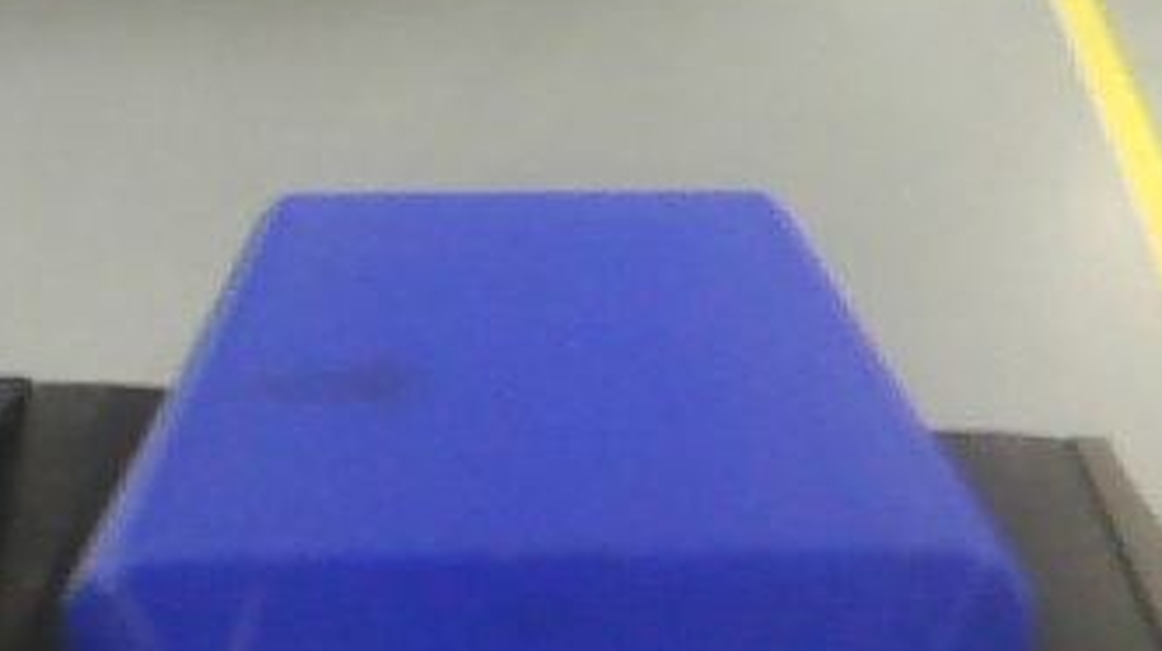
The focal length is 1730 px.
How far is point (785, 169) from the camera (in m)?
2.065
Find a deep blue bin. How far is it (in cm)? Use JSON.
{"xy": [551, 621], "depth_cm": 7.5}
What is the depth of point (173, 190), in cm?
218.1
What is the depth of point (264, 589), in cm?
7.6
